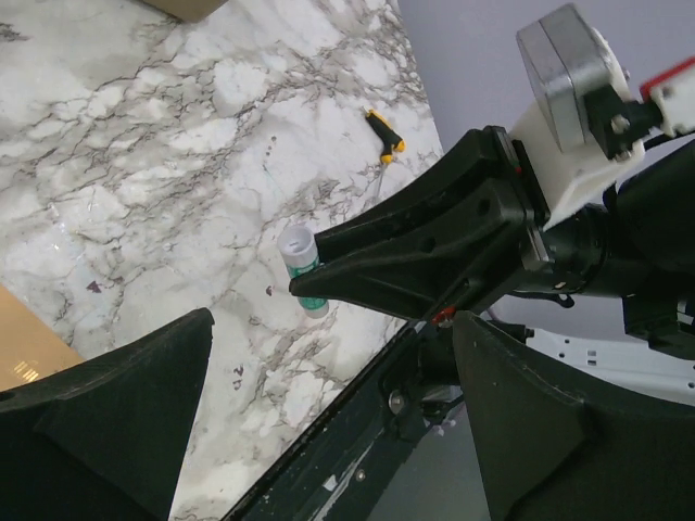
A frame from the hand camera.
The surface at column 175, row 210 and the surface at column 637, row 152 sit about 31 centimeters from each other.
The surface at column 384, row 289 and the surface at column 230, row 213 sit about 20 centimeters from each other.
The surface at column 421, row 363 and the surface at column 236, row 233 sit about 31 centimeters from each other.
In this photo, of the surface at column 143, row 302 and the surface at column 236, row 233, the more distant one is the surface at column 236, row 233.
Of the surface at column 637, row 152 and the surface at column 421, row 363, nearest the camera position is the surface at column 637, row 152.
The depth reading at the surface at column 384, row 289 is 24 centimeters.
